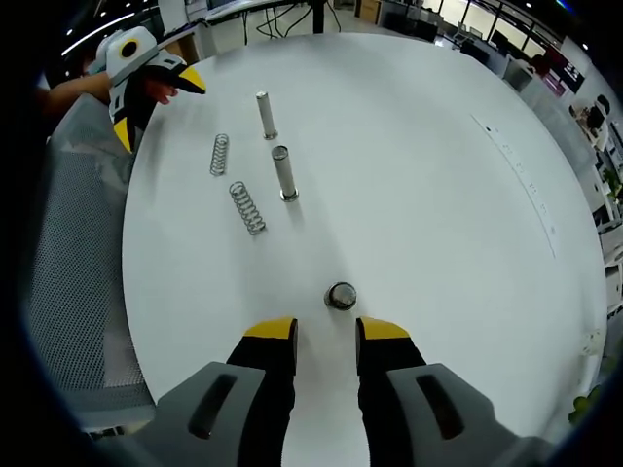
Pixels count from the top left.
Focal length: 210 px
Q: What's the distance to the spot at pixel 182,228 from the camera position? A rough figure will do.
A: 7 inches
Q: Judging by depth only, is the spot at pixel 483,199 nearer to the viewer than the spot at pixel 261,90?
A: Yes
Q: From this vantage point, how far off is the spot at pixel 214,269? A rough figure will do.
A: 6 inches
Q: In the actual world, the spot at pixel 367,199 is how far from the spot at pixel 182,228? A rough figure will do.
A: 7 inches
Q: Please report the distance between the lens and the spot at pixel 428,308. A rough figure will do.
A: 6 inches
Q: What depth would a depth sensor at the camera report for the spot at pixel 267,148? A rough figure will do.
A: 8 inches
Q: Depth of the spot at pixel 367,199 from the viewer? A rough figure will do.
A: 7 inches
